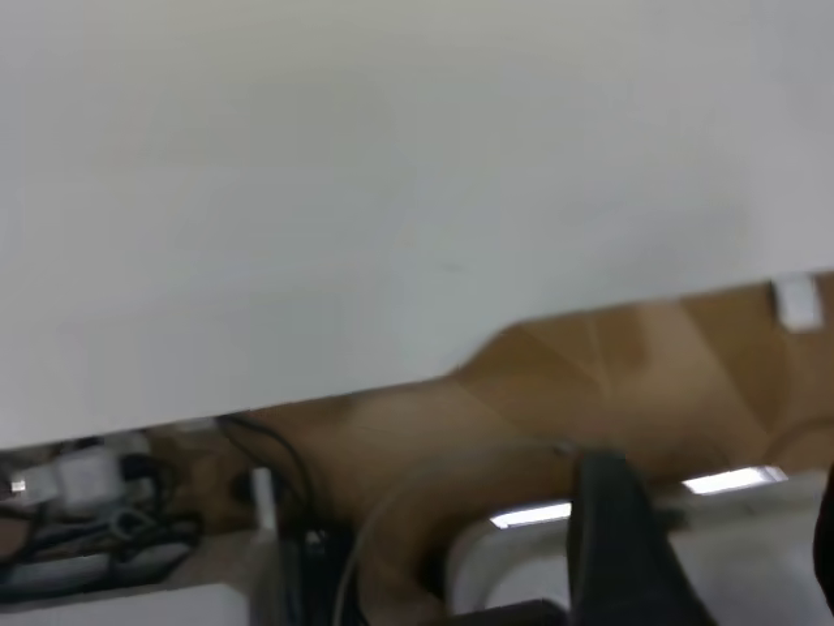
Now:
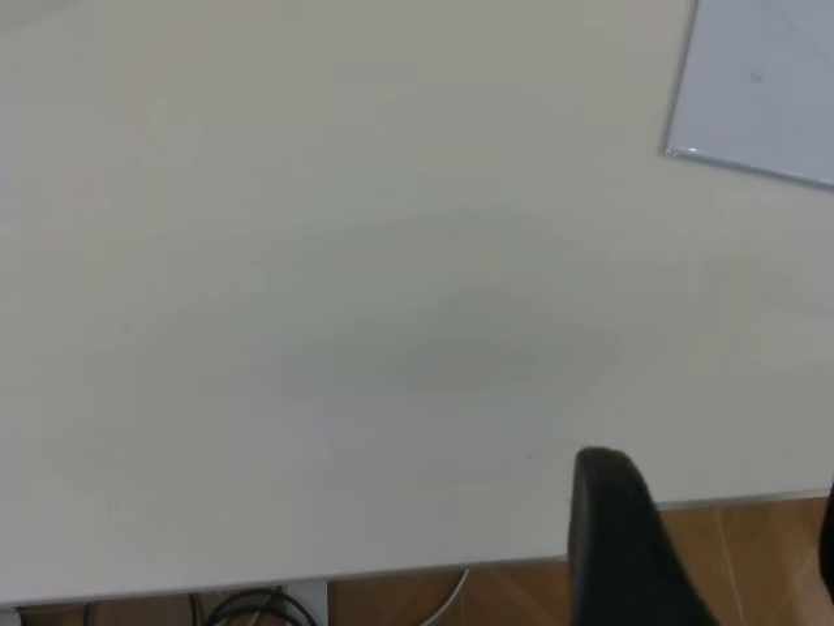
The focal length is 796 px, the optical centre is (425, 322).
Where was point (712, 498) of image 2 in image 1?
[578, 312]
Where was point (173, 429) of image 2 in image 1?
out of view
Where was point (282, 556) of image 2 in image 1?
[141, 405]
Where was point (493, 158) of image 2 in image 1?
out of view
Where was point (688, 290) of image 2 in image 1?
[565, 87]
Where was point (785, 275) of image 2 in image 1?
[665, 66]
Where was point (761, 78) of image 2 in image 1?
out of view
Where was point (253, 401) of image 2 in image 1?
[83, 238]
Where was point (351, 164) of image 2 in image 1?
out of view
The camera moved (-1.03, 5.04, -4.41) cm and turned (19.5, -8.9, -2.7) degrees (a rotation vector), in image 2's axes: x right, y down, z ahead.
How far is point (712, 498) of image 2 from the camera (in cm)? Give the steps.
Same point in image 1: (578, 312)
Lens distortion: small
With the camera's turn undone = (578, 312) rotated by (-19.5, 8.9, 2.7) degrees = (719, 611)
Disparity in y = 611 − 498 = 113 px
Pixels from centre = 611 − 322 = 289 px
Depth = (focal length × move down − pixels from centre × move ahead) / disparity = (796 × 5.04 − 289 × (-4.41)) / 113 = (4011.84 − (-1274.49)) / 113 = 5286.33 / 113 = 46.8 cm
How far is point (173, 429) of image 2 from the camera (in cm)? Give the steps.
Same point in image 1: out of view, so can't triangulate
Depth ≈ 47.8 cm
